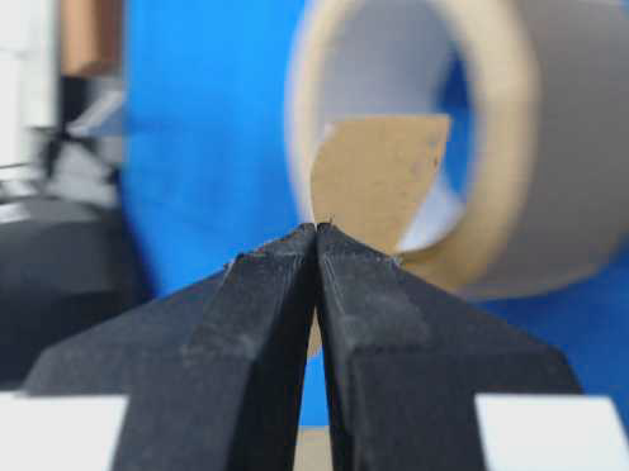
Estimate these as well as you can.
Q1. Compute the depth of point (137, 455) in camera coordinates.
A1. approx. 6.3 centimeters

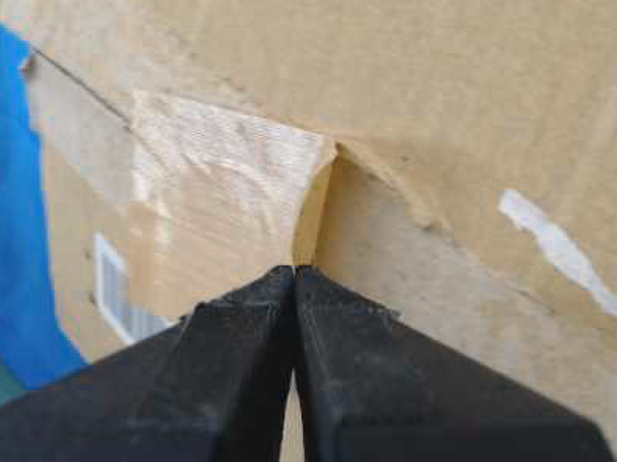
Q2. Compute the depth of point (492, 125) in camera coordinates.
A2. approx. 14.0 centimeters

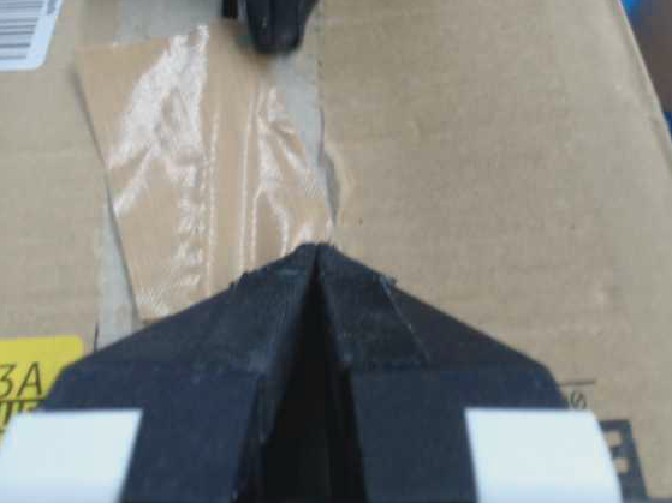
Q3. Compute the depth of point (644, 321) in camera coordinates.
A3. approx. 14.1 centimeters

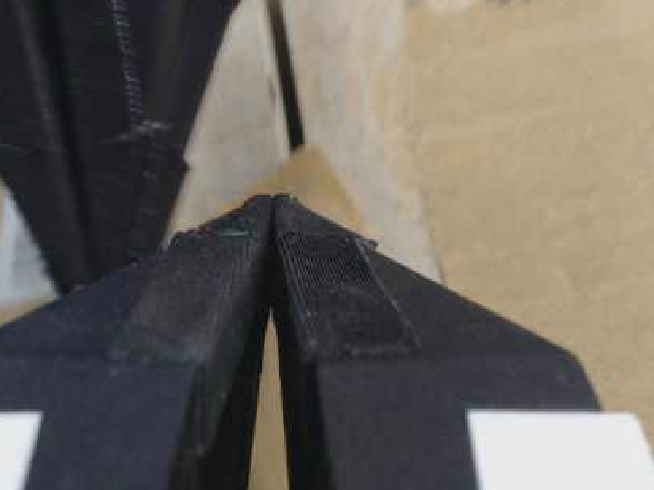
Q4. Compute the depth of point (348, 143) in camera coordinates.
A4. approx. 21.4 centimeters

